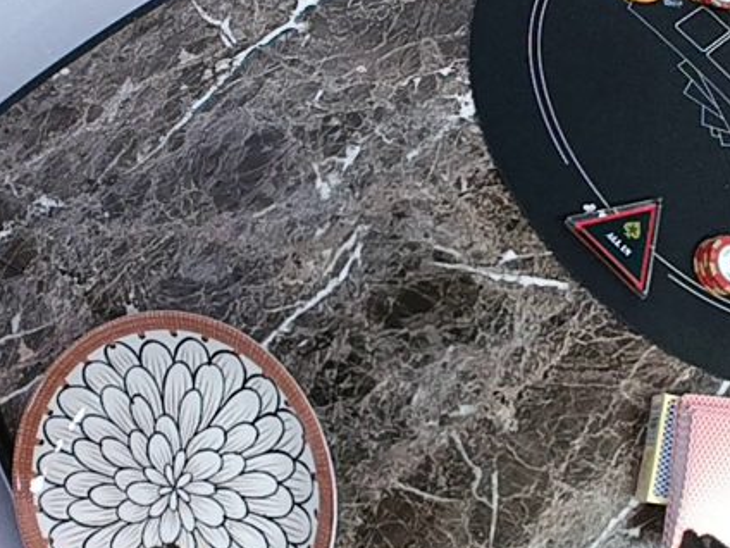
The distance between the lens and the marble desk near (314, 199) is 38 centimeters.
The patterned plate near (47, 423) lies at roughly 33 centimeters from the camera.
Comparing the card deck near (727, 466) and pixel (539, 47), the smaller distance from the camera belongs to the card deck near (727, 466).
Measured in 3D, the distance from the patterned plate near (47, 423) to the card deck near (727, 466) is 41 centimeters.
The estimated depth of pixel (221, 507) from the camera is 32 centimeters.
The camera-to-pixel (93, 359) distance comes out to 34 centimeters.
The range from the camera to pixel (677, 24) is 40 centimeters.
